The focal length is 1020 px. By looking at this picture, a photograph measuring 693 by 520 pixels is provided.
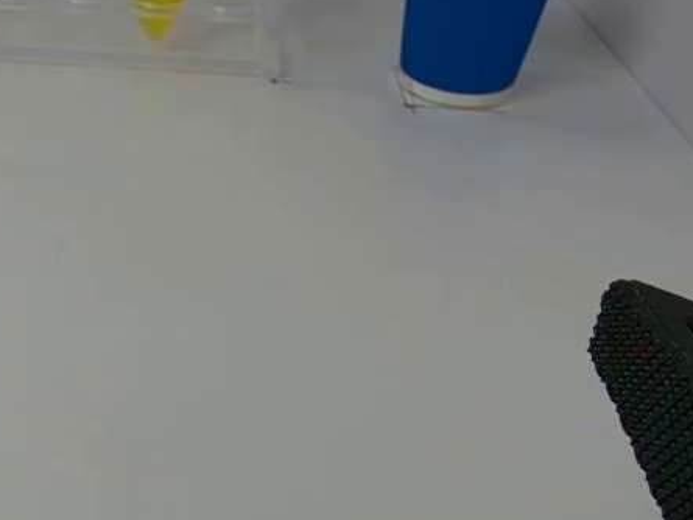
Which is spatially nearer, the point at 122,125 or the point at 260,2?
the point at 122,125

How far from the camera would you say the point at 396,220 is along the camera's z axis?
43.6 cm

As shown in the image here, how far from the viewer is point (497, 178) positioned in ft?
1.570

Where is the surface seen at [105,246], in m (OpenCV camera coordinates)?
(-0.093, -0.005, 0.384)

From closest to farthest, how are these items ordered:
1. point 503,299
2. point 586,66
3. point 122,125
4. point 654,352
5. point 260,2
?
point 654,352
point 503,299
point 122,125
point 260,2
point 586,66

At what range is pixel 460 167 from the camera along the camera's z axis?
482mm

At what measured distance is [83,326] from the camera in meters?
0.341

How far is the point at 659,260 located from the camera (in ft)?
1.446

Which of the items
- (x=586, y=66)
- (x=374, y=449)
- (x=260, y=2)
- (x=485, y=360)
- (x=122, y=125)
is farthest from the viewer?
(x=586, y=66)

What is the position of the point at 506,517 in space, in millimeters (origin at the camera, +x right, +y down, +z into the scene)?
(45, 75, 301)

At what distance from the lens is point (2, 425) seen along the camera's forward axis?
11.58 inches

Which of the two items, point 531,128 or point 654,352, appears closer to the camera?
point 654,352

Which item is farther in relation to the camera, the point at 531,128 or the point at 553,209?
the point at 531,128

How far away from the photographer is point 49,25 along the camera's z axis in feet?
1.747

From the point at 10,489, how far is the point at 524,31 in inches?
13.69

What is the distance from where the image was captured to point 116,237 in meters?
0.392

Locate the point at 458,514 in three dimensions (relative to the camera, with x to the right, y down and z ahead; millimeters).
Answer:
(31, 74, 298)

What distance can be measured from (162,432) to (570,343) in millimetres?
155

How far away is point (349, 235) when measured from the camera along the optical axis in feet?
1.372

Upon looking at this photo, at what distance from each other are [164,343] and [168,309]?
1.9 cm

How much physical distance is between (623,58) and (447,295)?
27.8 centimetres

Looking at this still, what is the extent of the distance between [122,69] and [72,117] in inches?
2.51

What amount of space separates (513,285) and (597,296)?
31mm
